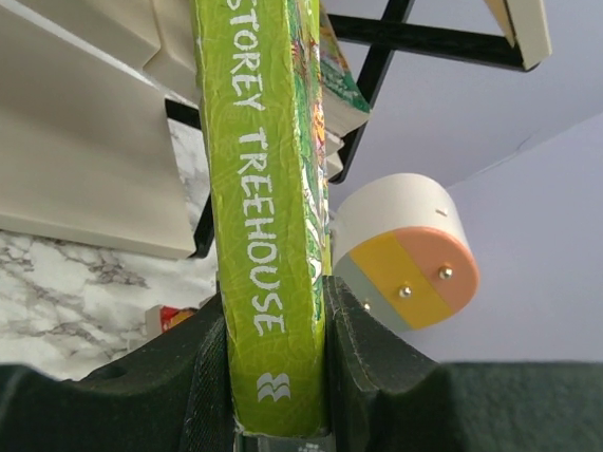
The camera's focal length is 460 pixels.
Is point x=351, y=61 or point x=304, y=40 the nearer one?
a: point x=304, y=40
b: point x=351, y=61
a
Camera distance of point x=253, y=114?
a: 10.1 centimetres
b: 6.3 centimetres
a
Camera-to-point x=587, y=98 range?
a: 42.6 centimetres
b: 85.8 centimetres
b
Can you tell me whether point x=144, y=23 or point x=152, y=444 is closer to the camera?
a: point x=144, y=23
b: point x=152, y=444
b
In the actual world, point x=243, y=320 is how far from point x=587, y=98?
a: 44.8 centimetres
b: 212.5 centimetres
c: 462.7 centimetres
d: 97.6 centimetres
d
